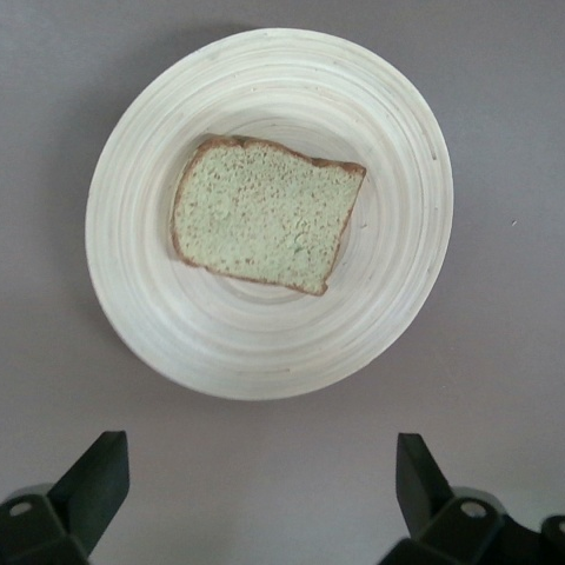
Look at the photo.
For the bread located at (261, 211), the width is 141mm.
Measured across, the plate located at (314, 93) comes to 300mm.
